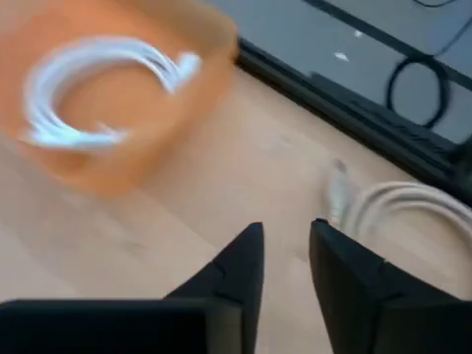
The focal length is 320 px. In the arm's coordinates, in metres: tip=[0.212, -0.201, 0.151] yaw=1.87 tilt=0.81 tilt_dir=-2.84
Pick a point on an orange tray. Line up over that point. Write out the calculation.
Orange tray: pixel (120, 98)
Where the gripper would land: (268, 289)
Error right in the image ≈ -0.143 m
Error up in the image ≈ 0.175 m
Image right, in the arm's axes = (cos(yaw), sin(yaw)) = (cos(1.87), sin(1.87)) = (-0.295, 0.956)
Image up, in the arm's axes = (-sin(yaw), cos(yaw)) = (-0.956, -0.295)
Move = error right · image right + error up · image up = -0.143 · (-0.295, 0.956) + 0.175 · (-0.956, -0.295) = (-0.125, -0.188) m
Goal = tip + move = (0.212, -0.201) + (-0.125, -0.188) = (0.087, -0.389) m
Length of the move = √((-0.125)² + (-0.188)²) = 0.226 m
Lined up to begin with (within 0.02 m)? 0.226 ≥ 0.02, so no
